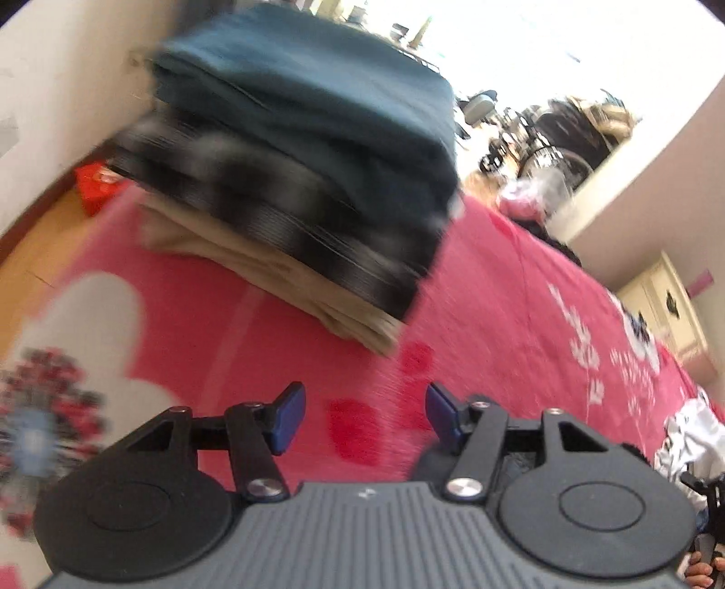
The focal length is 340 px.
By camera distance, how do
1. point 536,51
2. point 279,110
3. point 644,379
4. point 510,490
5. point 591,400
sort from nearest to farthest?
point 510,490, point 279,110, point 591,400, point 644,379, point 536,51

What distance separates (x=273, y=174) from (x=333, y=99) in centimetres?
5.7

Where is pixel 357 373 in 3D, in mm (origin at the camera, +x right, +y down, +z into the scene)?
(-6, 45, 238)

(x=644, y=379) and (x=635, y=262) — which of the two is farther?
(x=635, y=262)

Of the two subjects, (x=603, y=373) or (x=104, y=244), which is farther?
(x=603, y=373)

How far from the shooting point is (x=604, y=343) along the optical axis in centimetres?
43.3

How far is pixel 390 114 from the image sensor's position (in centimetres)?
16.6

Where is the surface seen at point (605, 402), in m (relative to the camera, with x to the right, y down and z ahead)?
(0.324, 0.124, 0.362)

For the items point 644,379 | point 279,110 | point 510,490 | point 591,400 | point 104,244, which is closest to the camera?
point 510,490

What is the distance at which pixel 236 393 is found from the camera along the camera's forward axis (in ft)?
0.64

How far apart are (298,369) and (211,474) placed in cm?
9.0

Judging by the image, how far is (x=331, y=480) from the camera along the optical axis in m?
0.19

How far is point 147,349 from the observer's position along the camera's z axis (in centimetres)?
18.3

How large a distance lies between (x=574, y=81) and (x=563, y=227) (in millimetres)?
1687

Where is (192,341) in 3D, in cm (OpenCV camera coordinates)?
(-11.3, 2.0, 19.9)

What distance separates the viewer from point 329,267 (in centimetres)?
20.5

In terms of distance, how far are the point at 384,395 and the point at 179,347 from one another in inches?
5.74

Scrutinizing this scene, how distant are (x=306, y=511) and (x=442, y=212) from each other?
7.75 inches

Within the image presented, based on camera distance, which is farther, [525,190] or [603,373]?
[525,190]

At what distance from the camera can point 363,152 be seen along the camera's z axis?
0.18 meters

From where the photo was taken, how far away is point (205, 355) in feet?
0.65

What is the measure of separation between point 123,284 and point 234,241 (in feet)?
0.29

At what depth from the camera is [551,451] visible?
0.07m
